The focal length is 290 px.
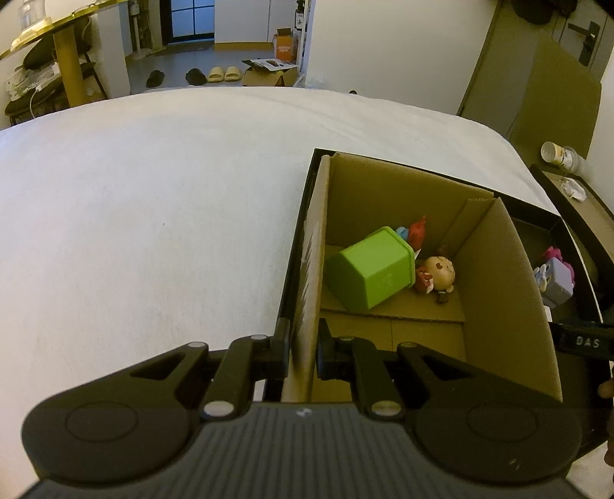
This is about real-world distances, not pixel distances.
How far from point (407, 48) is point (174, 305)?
154.5 cm

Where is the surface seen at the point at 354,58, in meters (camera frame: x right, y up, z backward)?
(0.252, 1.005, -1.174)

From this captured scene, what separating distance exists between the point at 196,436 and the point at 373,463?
3.6 cm

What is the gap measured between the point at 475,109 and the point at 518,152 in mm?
908

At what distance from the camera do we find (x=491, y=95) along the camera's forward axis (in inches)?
40.84

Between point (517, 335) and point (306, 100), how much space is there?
1.592 ft

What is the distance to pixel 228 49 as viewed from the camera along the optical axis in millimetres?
1964

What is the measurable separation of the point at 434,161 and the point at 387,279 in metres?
0.293

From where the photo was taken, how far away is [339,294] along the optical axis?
0.719 ft

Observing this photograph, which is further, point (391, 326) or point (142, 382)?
point (391, 326)

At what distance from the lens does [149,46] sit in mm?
2059

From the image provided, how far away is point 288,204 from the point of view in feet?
0.989

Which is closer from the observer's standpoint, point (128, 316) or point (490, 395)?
point (490, 395)

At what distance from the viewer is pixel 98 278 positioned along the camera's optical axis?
226mm

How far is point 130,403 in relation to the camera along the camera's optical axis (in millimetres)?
53

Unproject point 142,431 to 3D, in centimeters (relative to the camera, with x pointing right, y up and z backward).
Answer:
(-3.4, -3.7, -4.5)

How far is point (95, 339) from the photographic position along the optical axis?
0.192 m

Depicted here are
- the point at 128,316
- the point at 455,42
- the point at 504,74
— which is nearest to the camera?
the point at 128,316

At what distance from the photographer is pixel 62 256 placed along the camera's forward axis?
0.768 feet

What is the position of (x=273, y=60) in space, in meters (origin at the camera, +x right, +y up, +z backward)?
(-0.166, 1.088, -1.297)

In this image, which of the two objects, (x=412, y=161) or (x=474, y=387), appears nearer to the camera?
(x=474, y=387)

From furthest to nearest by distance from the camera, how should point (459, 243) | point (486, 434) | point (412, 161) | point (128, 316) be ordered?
1. point (412, 161)
2. point (459, 243)
3. point (128, 316)
4. point (486, 434)

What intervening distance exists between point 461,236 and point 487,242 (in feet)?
0.102
